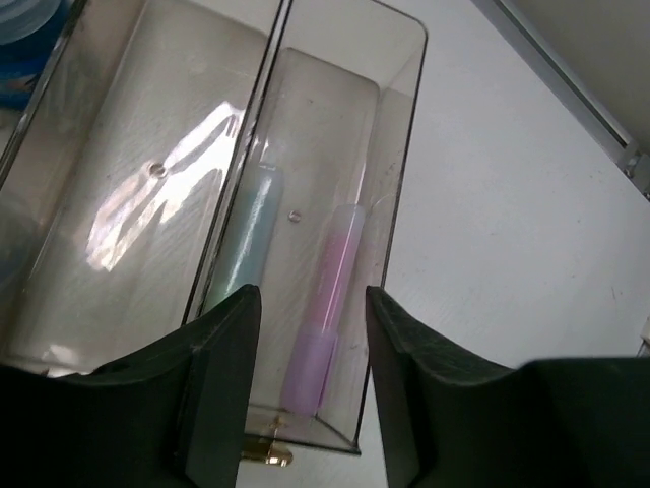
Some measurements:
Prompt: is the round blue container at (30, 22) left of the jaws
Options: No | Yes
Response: Yes

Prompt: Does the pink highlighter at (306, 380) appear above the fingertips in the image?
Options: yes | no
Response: no

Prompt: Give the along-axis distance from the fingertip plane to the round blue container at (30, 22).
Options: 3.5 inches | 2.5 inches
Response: 3.5 inches

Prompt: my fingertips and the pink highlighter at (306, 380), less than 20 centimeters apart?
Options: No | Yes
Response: Yes

